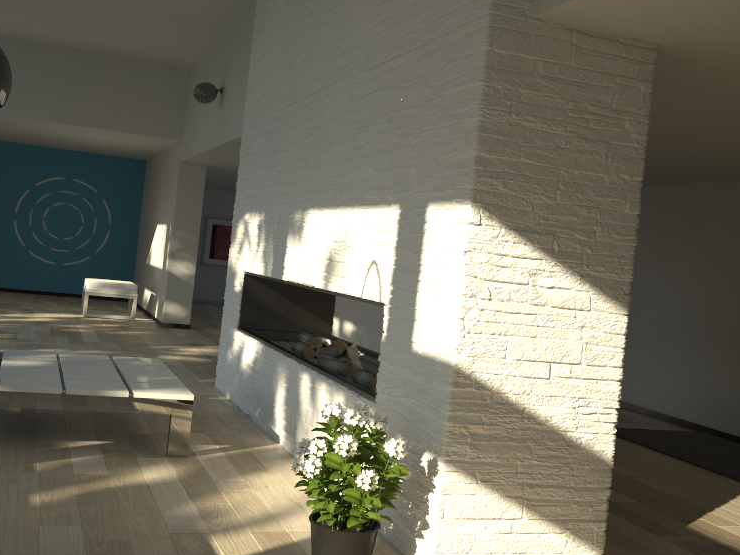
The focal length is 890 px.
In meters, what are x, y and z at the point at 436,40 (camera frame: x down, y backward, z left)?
(-0.91, -3.40, -0.26)

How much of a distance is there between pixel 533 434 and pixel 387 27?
1887mm

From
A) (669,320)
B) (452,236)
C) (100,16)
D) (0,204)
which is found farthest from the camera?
(0,204)

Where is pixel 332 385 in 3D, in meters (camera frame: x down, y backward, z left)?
(0.50, -4.15, 0.18)

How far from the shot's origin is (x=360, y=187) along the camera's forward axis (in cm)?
404

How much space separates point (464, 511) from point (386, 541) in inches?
17.5

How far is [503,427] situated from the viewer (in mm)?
3138

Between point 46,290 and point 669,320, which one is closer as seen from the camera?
point 669,320

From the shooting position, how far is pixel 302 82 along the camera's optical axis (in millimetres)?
5111

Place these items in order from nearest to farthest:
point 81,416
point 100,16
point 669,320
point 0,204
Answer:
point 81,416
point 669,320
point 100,16
point 0,204

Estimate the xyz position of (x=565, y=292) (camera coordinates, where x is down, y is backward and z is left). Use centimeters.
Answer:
(5, -320, -69)

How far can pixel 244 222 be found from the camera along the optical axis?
6195 millimetres

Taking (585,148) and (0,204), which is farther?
(0,204)

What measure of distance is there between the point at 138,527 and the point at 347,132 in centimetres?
207

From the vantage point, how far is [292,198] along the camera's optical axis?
16.6ft

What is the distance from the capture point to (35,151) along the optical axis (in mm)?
12869

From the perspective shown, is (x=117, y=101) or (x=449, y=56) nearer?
(x=449, y=56)

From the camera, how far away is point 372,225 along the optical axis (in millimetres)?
3862

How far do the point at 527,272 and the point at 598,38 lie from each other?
2.88 feet

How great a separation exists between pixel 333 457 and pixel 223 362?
3.54 m

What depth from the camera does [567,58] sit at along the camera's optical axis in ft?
10.3

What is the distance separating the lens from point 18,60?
9555 millimetres

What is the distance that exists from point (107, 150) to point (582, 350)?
10.5 m
